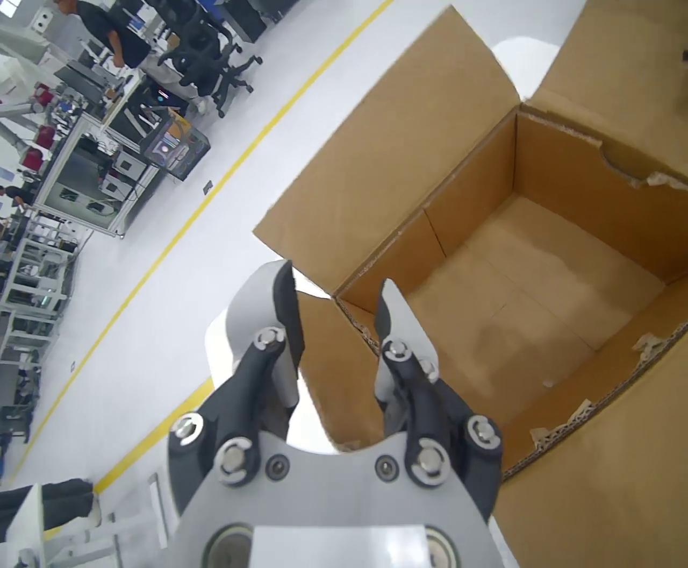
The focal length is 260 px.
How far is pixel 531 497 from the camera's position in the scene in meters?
0.168

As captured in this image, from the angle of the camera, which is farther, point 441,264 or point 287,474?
point 441,264

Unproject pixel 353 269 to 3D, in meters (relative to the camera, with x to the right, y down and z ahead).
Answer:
(0.024, -0.020, 0.314)

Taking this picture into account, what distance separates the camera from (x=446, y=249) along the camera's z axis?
0.390m

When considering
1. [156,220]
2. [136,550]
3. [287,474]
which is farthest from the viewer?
[156,220]

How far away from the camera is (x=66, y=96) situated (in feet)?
7.348

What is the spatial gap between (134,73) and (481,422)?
11.765 ft

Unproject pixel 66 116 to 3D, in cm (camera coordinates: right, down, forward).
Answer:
(-274.7, -174.2, 233.9)

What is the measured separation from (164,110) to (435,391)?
10.520 ft

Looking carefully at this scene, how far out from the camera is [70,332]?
3199 millimetres

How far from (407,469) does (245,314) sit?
7.3cm

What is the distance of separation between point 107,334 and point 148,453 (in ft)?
5.031

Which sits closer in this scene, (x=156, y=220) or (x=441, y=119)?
(x=441, y=119)

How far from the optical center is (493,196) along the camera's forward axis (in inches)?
14.05

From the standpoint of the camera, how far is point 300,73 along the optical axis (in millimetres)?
2050

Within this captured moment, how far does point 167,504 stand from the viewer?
1418mm

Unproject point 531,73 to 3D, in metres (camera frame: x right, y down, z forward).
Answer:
(0.353, -0.381, 0.419)

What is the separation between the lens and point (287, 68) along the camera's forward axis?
2188mm

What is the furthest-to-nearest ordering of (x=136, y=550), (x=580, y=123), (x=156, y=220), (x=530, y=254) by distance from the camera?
(x=156, y=220)
(x=136, y=550)
(x=530, y=254)
(x=580, y=123)

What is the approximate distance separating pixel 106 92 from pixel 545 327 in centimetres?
373.5

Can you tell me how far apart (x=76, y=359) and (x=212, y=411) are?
13.612ft

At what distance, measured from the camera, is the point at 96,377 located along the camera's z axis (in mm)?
2390
